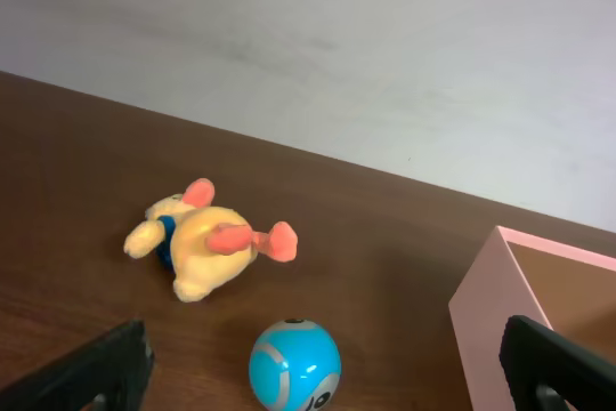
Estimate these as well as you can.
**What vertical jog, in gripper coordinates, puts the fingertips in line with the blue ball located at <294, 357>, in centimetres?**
Move 10.2 cm down.

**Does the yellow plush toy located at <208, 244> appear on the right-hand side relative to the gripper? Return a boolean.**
false

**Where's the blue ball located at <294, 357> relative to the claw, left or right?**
Looks like left.

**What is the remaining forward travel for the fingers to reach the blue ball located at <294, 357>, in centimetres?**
It's 8.4 cm.

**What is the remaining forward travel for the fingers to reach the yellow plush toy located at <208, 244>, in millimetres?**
146 mm more.

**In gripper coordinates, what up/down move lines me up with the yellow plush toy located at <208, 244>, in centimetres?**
The gripper should go 6.4 cm down.

